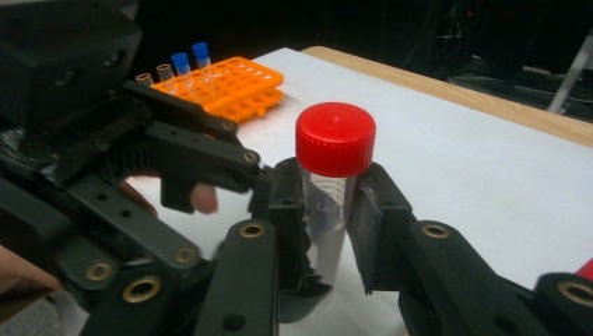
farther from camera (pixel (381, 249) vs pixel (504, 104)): pixel (504, 104)
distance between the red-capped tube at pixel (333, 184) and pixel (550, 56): 2261 millimeters
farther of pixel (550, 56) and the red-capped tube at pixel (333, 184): pixel (550, 56)
